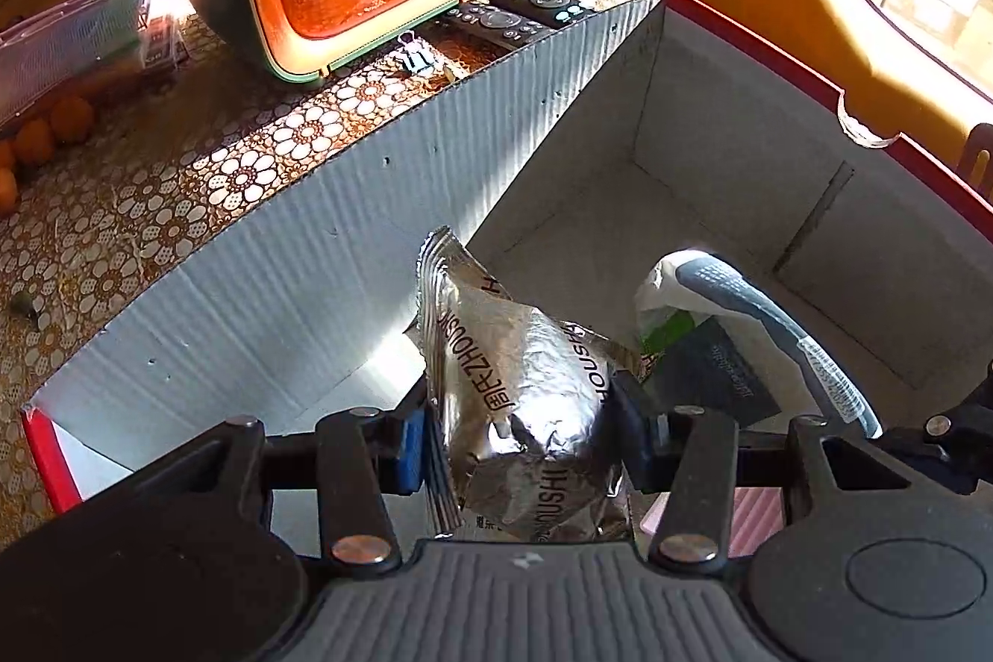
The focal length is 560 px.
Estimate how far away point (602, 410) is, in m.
0.12
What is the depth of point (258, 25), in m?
0.26
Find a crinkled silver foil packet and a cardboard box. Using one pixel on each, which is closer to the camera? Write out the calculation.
Crinkled silver foil packet: at (525, 463), depth ≈ 10.9 cm
Cardboard box: at (653, 129), depth ≈ 27.5 cm
Comparison: 10.9 < 27.5
Closer to the camera: crinkled silver foil packet
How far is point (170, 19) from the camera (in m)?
0.36
